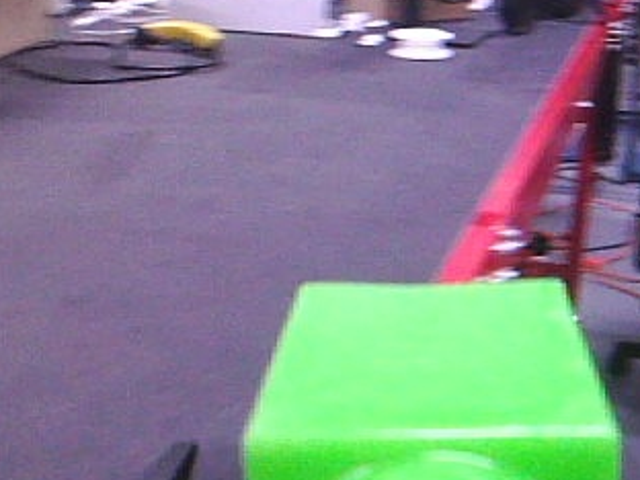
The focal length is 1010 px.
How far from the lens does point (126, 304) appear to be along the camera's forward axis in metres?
0.840

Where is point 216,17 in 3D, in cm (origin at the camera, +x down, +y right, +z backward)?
(-41.4, -19.1, -190.7)

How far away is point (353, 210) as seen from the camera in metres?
1.044

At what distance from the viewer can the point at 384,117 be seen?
4.483 feet

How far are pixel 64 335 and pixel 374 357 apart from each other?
0.716 m

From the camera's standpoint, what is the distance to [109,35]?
1773 mm

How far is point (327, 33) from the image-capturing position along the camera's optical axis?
6.136ft

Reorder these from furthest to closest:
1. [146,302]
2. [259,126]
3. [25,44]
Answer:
[25,44] > [259,126] > [146,302]

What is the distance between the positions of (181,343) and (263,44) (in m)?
1.103

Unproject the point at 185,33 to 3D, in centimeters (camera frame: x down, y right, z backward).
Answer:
(-32.4, -21.0, -161.6)

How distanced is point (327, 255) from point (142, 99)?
53.2 centimetres

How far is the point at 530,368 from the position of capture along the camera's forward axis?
100 mm

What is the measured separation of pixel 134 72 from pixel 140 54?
2.95 inches

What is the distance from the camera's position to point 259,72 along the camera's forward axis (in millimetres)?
1532

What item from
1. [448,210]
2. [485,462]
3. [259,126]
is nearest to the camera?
[485,462]

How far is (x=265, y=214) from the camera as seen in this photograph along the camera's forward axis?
1025 mm

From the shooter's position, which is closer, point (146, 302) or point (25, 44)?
point (146, 302)

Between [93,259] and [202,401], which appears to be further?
[93,259]

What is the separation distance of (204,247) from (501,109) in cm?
63.4

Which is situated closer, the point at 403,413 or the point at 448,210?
the point at 403,413

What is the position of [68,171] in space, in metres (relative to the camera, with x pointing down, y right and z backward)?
(-0.074, -0.267, -1.118)

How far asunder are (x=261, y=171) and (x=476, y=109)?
42.0cm

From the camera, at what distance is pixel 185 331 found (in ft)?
2.620
